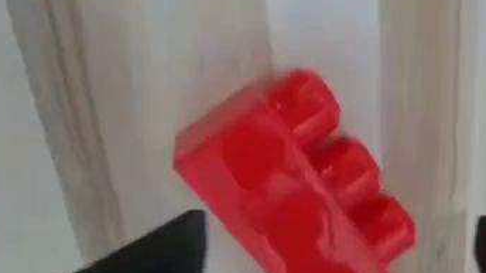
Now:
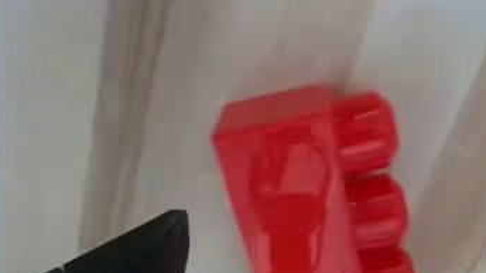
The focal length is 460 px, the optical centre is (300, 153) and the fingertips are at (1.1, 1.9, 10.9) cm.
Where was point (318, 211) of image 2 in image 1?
[297, 192]
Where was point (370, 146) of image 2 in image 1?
[316, 116]
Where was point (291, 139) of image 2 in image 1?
[244, 139]
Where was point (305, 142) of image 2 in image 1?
[257, 136]
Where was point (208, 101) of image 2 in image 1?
[160, 137]
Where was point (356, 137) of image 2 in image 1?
[300, 114]
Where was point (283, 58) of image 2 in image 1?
[208, 72]
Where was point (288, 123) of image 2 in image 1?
[235, 126]
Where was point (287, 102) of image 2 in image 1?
[228, 107]
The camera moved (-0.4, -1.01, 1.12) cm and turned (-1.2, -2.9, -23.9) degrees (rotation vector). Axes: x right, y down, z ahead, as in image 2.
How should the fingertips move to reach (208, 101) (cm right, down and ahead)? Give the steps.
Match in image 1: (160, 137)
Lens distortion: small
With the camera's turn undone = (160, 137) rotated by (1.2, 2.9, 23.9) degrees = (204, 78)
Disparity in y = 78 − 101 = -23 px
Pixels from centre = 78 − 153 = -75 px
Depth = (focal length × move down − pixels from centre × move ahead) / disparity = (460 × (-1.01) − (-75) × 1.12) / (-23) = (-464.6 − (-84)) / (-23) = -380.6 / (-23) = 16.5 cm
Right of the camera = (x − centre x) × depth / focal length = (208 − 300) × 16.5 / 460 = -3.3 cm
Down from the camera = (y − centre y) × depth / focal length = (101 − 153) × 16.5 / 460 = -1.9 cm
From the fingertips = (right, down, depth) − fingertips = (-3.3, -1.9, 16.5) − (1.1, 1.9, 10.9) = (-4.4, -3.8, 5.6) cm
If I closed now, would that point be between the fingertips? no
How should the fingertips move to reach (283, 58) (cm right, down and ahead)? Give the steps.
Match in image 1: (208, 72)
Lens distortion: small
With the camera's turn undone = (208, 72) rotated by (1.2, 2.9, 23.9) degrees = (273, 37)
Disparity in y = 37 − 58 = -21 px
Pixels from centre = 37 − 153 = -116 px
Depth = (focal length × move down − pixels from centre × move ahead) / disparity = (460 × (-1.01) − (-116) × 1.12) / (-21) = (-464.6 − (-129.92)) / (-21) = -334.68 / (-21) = 15.9 cm
Right of the camera = (x − centre x) × depth / focal length = (283 − 300) × 15.9 / 460 = -0.6 cm
Down from the camera = (y − centre y) × depth / focal length = (58 − 153) × 15.9 / 460 = -3.3 cm
From the fingertips = (right, down, depth) − fingertips = (-0.6, -3.3, 15.9) − (1.1, 1.9, 10.9) = (-1.7, -5.2, 5.0) cm
If I closed now, would that point be between the fingertips? no
